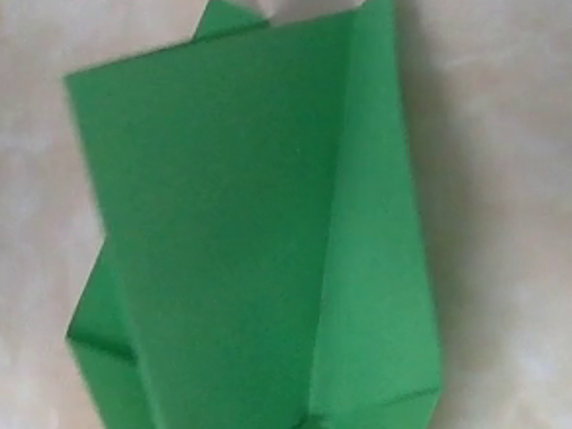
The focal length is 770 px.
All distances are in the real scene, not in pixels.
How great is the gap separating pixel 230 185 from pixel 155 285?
28 mm

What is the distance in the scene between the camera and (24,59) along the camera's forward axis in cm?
27.1

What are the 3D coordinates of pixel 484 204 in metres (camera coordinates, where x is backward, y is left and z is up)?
(-0.175, -0.045, 0.002)

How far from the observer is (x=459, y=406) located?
6.95 inches

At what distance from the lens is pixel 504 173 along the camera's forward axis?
0.173 m

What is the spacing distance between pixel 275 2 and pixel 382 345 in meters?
0.098

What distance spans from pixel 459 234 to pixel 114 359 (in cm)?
8.6

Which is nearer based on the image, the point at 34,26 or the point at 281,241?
the point at 281,241

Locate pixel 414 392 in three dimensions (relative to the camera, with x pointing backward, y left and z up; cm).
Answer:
(-16.5, -2.8, -3.9)

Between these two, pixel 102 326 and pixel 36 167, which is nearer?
pixel 102 326

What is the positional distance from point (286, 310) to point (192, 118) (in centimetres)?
5.4

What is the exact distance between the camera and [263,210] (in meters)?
0.179

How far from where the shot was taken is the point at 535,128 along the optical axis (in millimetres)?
170

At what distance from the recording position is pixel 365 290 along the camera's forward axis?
182 mm

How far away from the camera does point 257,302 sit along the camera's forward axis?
0.595 feet

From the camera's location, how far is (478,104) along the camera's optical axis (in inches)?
6.97

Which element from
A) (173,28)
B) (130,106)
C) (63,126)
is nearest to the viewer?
(130,106)

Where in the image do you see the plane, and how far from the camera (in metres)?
[261, 339], 0.183 metres
